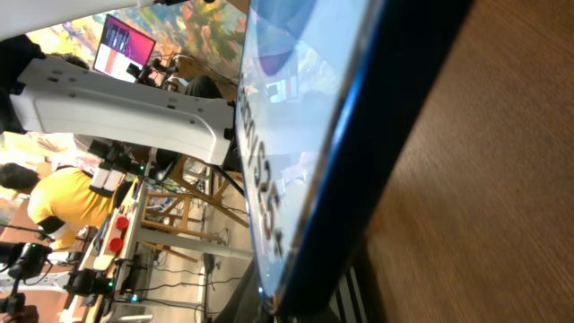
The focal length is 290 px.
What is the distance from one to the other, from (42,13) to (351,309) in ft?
1.218

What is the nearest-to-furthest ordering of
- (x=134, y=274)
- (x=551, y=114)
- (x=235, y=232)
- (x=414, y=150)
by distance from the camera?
1. (x=551, y=114)
2. (x=414, y=150)
3. (x=134, y=274)
4. (x=235, y=232)

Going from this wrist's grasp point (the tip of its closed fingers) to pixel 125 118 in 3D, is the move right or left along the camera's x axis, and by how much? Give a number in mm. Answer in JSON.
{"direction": "left", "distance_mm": 160}

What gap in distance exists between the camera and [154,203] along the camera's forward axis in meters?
2.781

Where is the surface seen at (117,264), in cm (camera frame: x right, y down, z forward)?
(-66.9, 41.5, 115.5)

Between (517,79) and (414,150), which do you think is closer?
(517,79)

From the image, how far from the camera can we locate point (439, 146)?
12.14 inches

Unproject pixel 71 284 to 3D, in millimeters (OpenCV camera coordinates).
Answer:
(-745, 435, 1008)

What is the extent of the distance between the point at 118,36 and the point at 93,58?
32.5 centimetres

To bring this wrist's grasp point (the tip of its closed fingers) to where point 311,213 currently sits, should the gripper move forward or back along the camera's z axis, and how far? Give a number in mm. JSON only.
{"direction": "back", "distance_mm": 45}

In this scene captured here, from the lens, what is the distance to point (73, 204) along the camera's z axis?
1.899 metres

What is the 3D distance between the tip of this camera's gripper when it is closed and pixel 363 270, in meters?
0.265

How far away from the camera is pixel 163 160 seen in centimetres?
157.1

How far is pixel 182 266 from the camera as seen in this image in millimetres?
2520

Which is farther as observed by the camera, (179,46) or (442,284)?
(179,46)

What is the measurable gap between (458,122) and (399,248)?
0.477ft

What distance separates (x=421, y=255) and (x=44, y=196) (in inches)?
91.48

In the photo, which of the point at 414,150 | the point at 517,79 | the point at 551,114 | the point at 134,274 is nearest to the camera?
the point at 551,114

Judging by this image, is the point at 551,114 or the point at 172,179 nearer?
the point at 551,114

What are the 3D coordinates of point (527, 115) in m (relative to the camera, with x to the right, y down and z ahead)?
(0.213, -0.040, 0.253)

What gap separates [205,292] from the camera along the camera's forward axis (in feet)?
6.785

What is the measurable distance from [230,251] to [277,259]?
67.00 inches

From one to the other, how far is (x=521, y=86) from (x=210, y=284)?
2.169 metres

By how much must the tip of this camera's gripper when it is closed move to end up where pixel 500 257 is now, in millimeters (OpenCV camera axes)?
(175, 43, 138)

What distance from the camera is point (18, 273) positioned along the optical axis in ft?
2.652

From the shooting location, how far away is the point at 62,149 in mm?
2949

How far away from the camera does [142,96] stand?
0.299 m
